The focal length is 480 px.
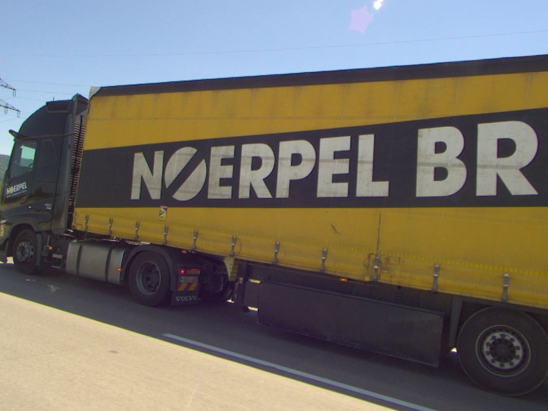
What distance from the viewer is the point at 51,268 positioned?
32.4 ft

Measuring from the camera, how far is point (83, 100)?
33.5 feet

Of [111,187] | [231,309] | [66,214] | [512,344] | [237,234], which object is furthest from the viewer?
[66,214]

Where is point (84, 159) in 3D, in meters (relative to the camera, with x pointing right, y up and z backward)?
(-3.90, 0.90, -9.81)

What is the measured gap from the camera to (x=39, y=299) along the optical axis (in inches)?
312

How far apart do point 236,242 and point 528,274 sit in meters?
4.12

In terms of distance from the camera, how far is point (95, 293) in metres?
9.19

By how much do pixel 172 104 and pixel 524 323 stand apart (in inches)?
255

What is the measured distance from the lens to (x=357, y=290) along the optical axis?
7.18 metres

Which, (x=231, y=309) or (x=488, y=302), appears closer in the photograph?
(x=488, y=302)

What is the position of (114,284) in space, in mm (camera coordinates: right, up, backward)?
(-3045, -1446, -8990)

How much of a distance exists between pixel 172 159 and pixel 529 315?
5.96 m

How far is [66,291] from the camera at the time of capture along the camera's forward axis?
8.95 m

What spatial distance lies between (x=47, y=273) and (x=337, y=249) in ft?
21.6

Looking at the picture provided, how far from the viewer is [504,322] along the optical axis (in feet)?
19.5

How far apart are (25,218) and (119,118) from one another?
3.44 metres

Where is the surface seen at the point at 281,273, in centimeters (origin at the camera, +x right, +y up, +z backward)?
(11, -104, -763)

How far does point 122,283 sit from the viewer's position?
8904 mm

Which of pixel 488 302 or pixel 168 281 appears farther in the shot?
pixel 168 281

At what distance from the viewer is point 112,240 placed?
10303 mm

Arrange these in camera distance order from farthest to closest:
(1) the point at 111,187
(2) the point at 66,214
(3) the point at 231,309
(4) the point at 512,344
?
(2) the point at 66,214, (1) the point at 111,187, (3) the point at 231,309, (4) the point at 512,344

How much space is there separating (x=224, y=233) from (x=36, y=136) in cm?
531
